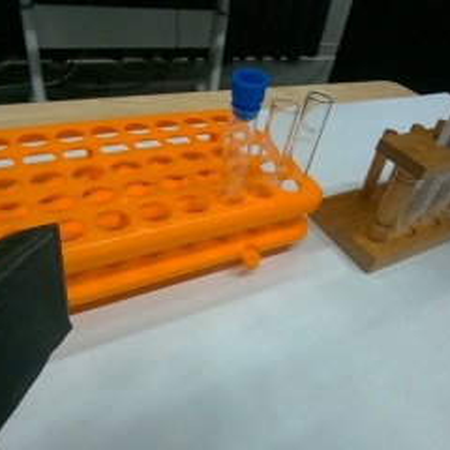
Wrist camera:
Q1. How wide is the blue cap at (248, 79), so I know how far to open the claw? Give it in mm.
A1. ~14 millimetres

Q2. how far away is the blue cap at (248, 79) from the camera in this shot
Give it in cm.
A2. ~18.9 centimetres

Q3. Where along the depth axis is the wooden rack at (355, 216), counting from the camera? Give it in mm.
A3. ~299 millimetres

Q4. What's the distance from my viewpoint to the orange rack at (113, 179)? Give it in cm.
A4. ~23.4 centimetres

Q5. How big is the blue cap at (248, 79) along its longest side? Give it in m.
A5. ~0.022 metres

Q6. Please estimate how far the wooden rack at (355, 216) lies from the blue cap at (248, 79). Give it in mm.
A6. ~152 millimetres

